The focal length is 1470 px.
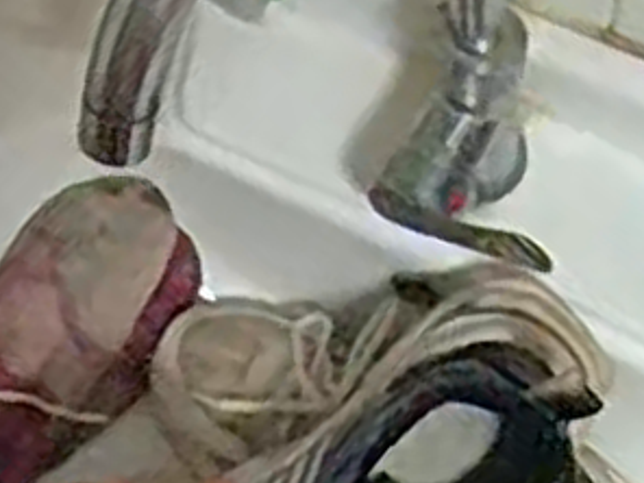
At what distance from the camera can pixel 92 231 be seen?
787 millimetres

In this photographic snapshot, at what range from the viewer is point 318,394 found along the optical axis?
29.57 inches

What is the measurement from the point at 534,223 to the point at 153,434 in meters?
0.234

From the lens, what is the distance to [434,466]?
0.671 m

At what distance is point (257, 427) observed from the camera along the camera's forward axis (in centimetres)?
75.9

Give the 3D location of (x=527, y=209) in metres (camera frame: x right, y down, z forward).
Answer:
(0.111, -0.017, 0.791)

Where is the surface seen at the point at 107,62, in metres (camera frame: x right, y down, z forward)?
(-0.061, -0.051, 0.414)

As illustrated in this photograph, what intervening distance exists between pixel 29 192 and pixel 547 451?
12.23 inches

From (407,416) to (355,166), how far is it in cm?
16.4

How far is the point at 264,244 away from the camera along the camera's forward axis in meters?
0.806

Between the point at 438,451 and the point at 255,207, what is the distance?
0.197m

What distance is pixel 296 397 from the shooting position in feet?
2.480

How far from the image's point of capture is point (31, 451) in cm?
77.0

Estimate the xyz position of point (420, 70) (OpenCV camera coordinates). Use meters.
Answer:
(0.049, -0.085, 0.727)

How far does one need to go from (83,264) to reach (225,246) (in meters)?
0.079

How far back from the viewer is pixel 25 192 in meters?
0.759

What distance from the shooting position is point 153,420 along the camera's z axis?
79.1 centimetres
